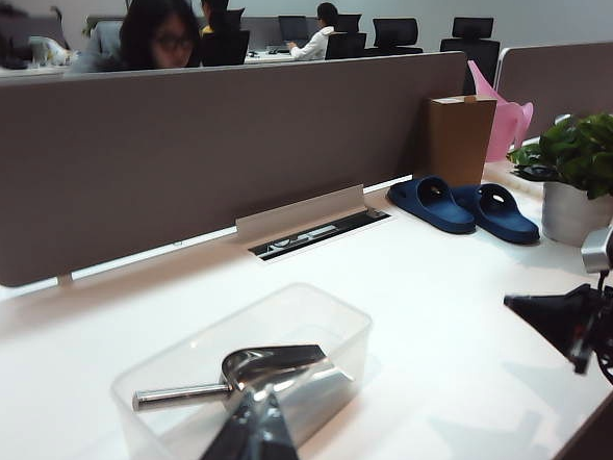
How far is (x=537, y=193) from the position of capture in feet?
4.130

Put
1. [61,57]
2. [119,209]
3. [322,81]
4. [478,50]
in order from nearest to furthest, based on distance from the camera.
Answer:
1. [119,209]
2. [322,81]
3. [61,57]
4. [478,50]

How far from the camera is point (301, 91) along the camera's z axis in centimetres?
95.0

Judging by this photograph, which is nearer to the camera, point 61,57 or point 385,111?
point 385,111

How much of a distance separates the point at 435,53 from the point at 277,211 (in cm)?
57.7

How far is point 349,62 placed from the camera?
100.4 cm

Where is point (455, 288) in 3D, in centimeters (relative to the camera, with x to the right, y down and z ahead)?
(26.4, 10.4, 84.2)

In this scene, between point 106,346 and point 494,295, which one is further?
point 494,295

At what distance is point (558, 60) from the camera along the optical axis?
5.157 ft

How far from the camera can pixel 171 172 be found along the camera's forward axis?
836 millimetres

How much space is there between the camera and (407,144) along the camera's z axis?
1.243 meters

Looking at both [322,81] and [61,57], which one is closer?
[322,81]

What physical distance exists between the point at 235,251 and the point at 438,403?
49.3 centimetres

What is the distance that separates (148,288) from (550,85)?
57.61 inches

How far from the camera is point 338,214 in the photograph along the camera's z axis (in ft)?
3.695

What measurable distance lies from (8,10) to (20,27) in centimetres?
12.6

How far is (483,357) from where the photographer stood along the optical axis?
678 mm

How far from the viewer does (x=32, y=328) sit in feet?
2.297

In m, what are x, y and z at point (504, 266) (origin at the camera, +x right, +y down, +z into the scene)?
(0.383, 0.072, 0.920)

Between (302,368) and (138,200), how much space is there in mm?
425

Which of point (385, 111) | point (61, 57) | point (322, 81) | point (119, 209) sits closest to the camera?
point (119, 209)

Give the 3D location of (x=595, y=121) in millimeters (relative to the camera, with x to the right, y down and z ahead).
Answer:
(523, -197, 856)

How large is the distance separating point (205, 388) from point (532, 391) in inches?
16.47
